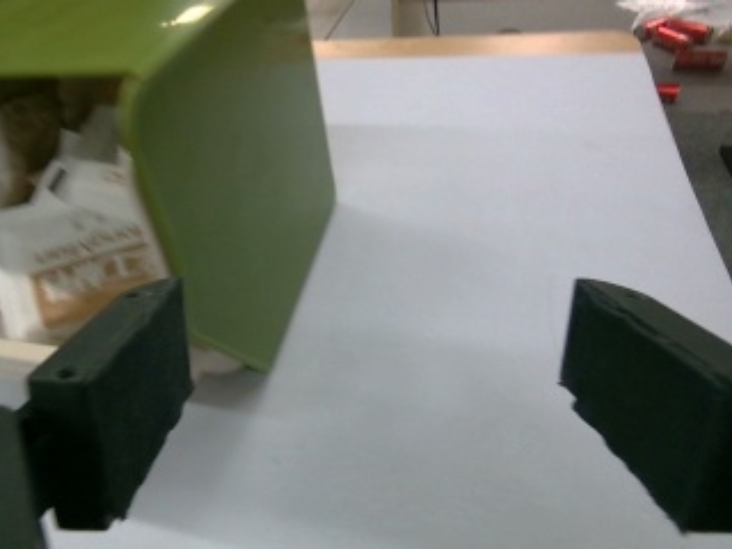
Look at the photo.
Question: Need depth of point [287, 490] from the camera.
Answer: 0.173 m.

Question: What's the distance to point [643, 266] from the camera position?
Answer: 0.231 m.

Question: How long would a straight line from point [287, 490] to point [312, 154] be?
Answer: 0.150 m.

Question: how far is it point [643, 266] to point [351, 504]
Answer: 0.166 m.

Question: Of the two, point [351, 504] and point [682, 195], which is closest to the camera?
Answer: Point [351, 504].

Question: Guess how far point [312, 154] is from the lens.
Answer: 0.240 m.

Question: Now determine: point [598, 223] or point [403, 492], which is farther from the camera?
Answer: Point [598, 223].

